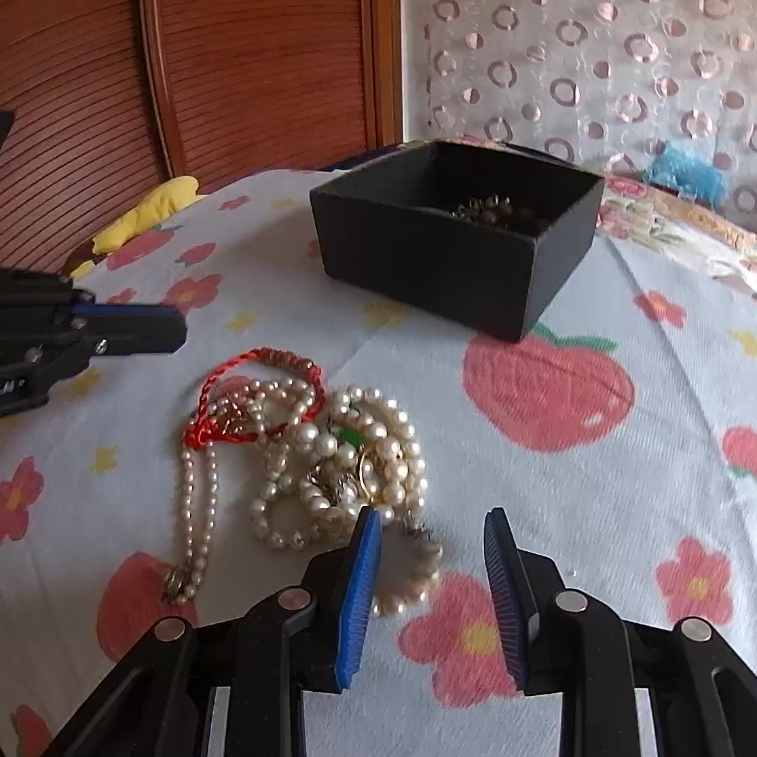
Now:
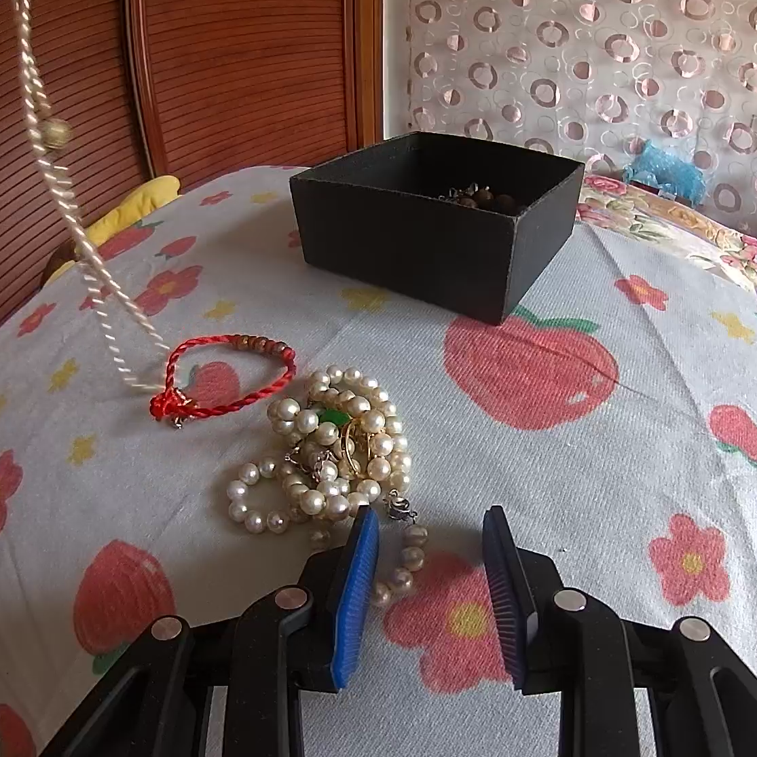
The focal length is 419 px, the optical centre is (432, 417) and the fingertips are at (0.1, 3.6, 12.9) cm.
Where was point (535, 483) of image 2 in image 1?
[548, 506]
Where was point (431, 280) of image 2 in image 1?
[451, 297]
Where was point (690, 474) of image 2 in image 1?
[701, 498]
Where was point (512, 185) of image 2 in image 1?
[533, 197]
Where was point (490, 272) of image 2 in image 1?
[509, 291]
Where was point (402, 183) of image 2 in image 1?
[422, 195]
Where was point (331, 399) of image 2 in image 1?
[350, 421]
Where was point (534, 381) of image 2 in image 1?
[551, 402]
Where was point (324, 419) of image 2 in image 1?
[343, 441]
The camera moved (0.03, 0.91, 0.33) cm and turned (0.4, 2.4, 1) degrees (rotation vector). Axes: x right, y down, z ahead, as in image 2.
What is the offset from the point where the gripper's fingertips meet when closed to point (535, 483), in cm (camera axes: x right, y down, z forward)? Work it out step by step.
In image 1: (548, 506)
Lens distortion: too large to triangulate
Estimated depth: about 13.9 cm
Right of the camera = (x - centre x) * depth / focal length = (535 - 432) * 13.9 / 419 = 3.4 cm
Down from the camera = (y - centre y) * depth / focal length = (483 - 417) * 13.9 / 419 = 2.2 cm
From the fingertips = (right, down, depth) - fingertips = (3.4, 2.2, 13.9) - (0.1, 3.6, 12.9) = (3.3, -1.4, 1.0) cm
Would the fingertips close on that exact spot? maybe
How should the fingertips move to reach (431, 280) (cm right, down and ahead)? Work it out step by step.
In image 1: (451, 297)
Lens distortion: too large to triangulate
Estimated depth: about 19.0 cm
Right of the camera: about -0.1 cm
Down from the camera: about -6.4 cm
From the fingertips = (right, down, depth) - fingertips = (-0.1, -6.4, 19.0) - (0.1, 3.6, 12.9) = (-0.2, -10.0, 6.1) cm
Would the fingertips close on that exact spot? no
